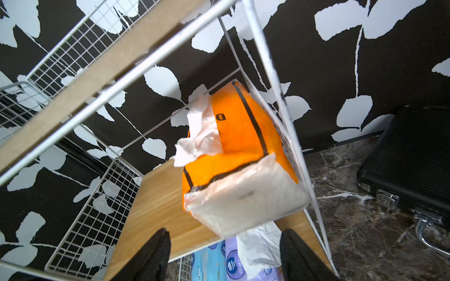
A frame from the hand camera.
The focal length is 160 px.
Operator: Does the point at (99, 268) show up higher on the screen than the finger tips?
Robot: Nope
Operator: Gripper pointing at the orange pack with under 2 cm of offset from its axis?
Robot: Nope
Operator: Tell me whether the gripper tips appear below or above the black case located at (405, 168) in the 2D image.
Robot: Below
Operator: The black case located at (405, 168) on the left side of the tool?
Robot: Nope
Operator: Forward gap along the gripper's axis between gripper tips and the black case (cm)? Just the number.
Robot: 17.1
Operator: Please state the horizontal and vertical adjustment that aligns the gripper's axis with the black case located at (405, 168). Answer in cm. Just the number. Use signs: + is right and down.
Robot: 32.1, 7.1
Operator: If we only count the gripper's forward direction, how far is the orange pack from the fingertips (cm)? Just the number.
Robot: 5.1
